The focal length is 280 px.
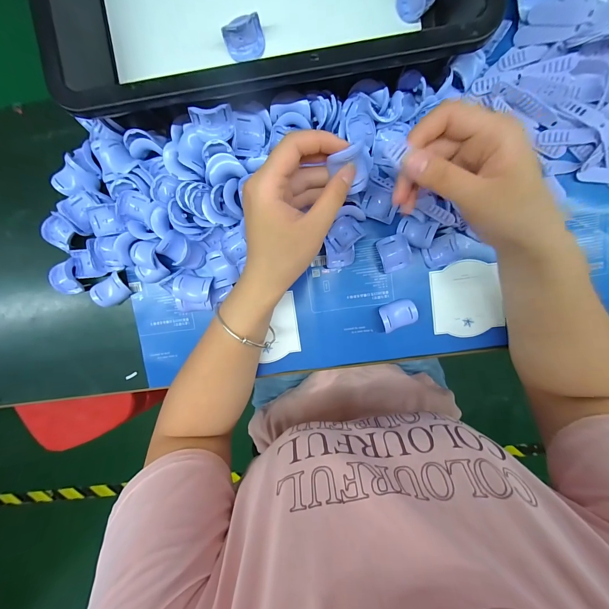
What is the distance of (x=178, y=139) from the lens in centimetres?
26.5

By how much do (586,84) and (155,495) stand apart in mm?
533

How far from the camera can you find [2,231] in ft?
0.991

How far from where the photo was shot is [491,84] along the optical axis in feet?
0.886

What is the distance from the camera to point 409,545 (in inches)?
6.54

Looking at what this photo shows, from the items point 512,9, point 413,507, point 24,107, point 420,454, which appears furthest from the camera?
point 24,107

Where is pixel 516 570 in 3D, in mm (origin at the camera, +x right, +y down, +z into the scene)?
(117, 147, 153)

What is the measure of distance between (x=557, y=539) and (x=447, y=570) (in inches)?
2.79

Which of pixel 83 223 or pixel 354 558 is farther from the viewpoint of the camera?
pixel 83 223

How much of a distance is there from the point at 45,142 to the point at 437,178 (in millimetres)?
387

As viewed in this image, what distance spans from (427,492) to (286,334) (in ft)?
0.624

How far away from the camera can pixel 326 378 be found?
1.306 ft

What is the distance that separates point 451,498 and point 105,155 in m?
0.412

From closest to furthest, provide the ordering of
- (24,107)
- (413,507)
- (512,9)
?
1. (413,507)
2. (512,9)
3. (24,107)

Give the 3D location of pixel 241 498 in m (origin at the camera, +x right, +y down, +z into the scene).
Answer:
(-0.049, 0.153, 0.219)

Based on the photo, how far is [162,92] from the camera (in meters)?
0.219

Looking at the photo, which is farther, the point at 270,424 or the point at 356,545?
the point at 270,424

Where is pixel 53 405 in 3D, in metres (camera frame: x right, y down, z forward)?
(-0.556, 0.224, 0.616)

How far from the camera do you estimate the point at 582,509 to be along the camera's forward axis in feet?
0.657

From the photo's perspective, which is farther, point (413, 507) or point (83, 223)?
point (83, 223)

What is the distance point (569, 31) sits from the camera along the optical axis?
0.253 metres

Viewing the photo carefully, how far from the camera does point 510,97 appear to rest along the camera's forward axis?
0.267 m

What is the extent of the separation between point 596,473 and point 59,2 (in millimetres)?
553
